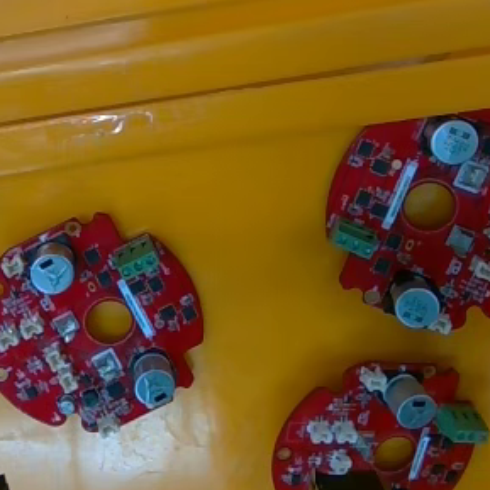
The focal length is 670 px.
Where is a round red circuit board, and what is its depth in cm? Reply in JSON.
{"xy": [328, 431], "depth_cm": 27.0}
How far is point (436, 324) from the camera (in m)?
0.254
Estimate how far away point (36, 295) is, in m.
0.265
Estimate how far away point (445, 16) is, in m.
0.175
